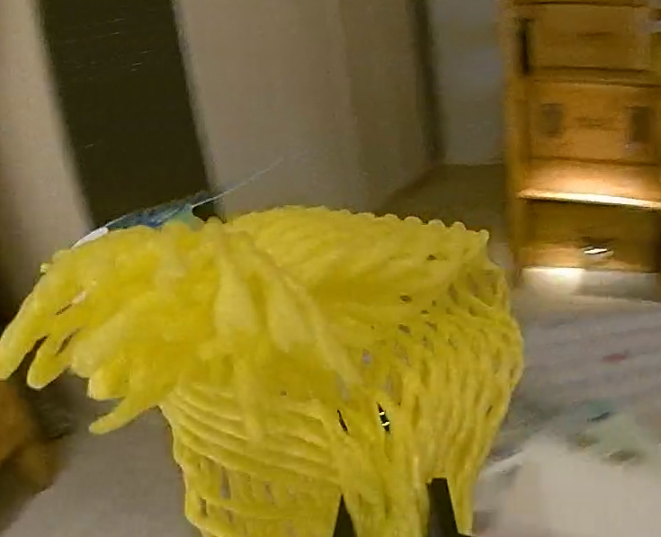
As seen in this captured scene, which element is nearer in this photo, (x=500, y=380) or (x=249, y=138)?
(x=500, y=380)

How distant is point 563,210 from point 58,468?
1473 millimetres

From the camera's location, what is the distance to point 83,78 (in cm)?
92.6

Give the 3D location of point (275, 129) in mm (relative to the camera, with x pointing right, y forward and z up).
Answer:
(-156, 1507, 390)

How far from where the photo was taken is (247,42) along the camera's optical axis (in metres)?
1.36

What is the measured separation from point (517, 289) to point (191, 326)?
4.874ft

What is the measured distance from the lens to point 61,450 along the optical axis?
3.805 ft

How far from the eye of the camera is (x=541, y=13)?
69.74 inches

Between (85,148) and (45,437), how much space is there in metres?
0.71

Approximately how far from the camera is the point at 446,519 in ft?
0.30

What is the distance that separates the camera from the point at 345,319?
0.396ft

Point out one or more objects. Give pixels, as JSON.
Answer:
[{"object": "yellow foam net", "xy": [304, 378]}]

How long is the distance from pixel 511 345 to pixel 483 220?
1.93 meters

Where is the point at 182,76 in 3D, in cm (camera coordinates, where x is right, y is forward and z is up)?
(-33.4, 116.4, 43.7)

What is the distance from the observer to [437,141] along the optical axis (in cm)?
279.2

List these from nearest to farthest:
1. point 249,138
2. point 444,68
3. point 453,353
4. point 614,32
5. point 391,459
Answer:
point 391,459 < point 453,353 < point 249,138 < point 614,32 < point 444,68

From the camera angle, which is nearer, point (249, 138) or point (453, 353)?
point (453, 353)

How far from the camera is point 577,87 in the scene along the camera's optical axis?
1512mm
